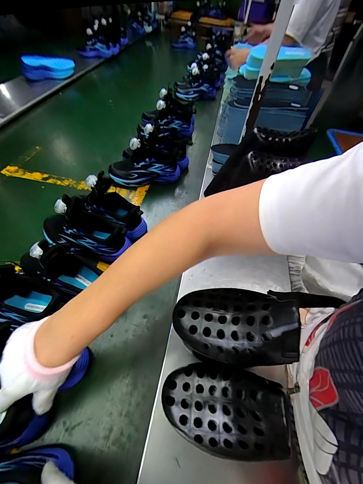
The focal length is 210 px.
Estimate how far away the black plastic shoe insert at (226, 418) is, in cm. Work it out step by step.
Endpoints: (163, 409), (288, 409)
Physical span ≈ 12.3 cm
Apparent span = 288 − 163 = 125 px
Depth = focal length × physical span ÷ apparent span = 210 × 12.3 ÷ 125 = 20.7 cm
